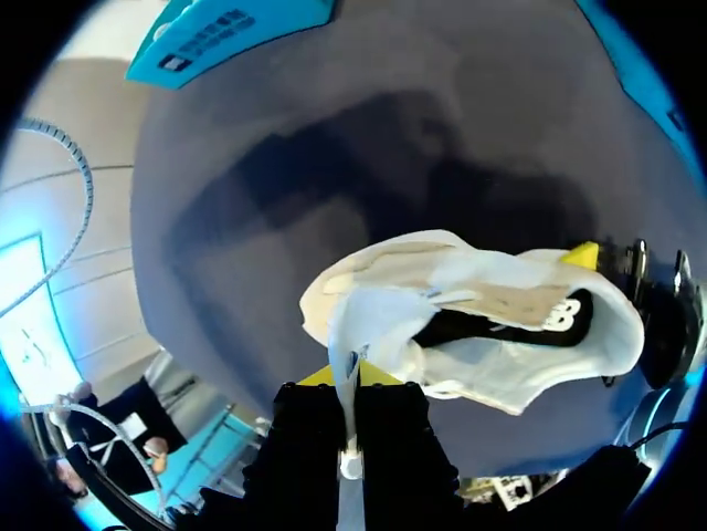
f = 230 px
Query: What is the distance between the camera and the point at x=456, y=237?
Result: 18.5 cm
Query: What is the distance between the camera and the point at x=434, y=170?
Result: 18.5 cm
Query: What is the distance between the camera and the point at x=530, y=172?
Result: 15.2 cm
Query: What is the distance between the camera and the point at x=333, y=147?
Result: 20.9 cm
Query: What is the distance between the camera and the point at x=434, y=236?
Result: 18.9 cm
